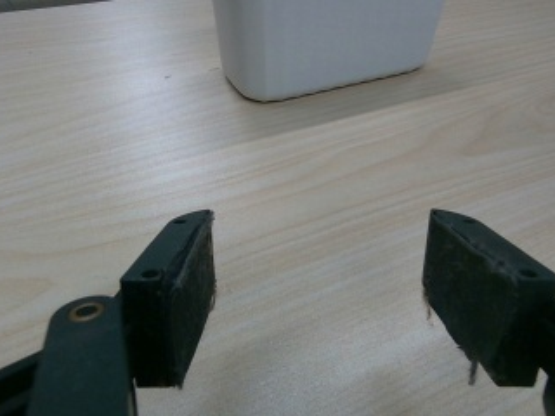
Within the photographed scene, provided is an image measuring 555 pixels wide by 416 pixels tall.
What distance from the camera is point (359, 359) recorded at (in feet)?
0.389

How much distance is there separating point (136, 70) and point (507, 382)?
0.919ft

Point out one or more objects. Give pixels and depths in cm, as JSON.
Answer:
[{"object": "white container", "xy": [330, 44], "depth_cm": 21.9}]

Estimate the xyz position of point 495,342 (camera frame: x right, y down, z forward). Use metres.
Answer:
(0.043, 0.026, 0.072)

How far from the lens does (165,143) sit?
0.672ft

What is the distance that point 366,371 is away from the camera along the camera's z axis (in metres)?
0.116

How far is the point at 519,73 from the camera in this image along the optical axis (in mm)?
264

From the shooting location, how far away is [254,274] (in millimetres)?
143

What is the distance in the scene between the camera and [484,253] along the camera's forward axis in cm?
7.6

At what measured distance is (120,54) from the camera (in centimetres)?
29.1

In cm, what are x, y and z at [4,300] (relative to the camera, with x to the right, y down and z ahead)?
(-9.7, 3.3, 13.6)

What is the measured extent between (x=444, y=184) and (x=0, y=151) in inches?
8.94

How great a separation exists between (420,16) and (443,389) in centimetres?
21.4

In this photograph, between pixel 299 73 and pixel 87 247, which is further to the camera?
pixel 299 73

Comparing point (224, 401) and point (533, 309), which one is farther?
point (224, 401)

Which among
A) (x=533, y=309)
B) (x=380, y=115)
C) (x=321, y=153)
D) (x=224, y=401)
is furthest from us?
(x=380, y=115)

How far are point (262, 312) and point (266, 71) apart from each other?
14.4 centimetres

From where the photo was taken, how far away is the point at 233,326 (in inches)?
5.03
